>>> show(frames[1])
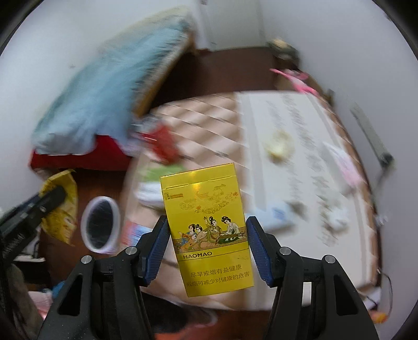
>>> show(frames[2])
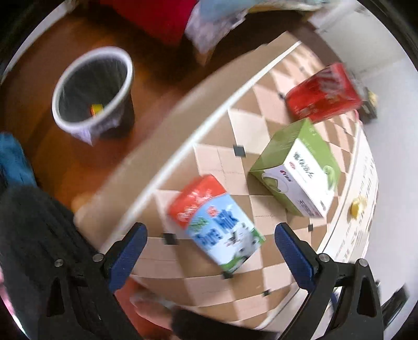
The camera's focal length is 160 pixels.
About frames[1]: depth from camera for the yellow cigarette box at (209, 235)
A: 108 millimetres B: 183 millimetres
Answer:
A
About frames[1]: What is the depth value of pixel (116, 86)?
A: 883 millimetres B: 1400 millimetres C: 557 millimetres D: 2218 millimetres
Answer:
C
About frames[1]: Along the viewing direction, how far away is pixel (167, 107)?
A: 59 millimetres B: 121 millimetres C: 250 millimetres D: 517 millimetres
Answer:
D
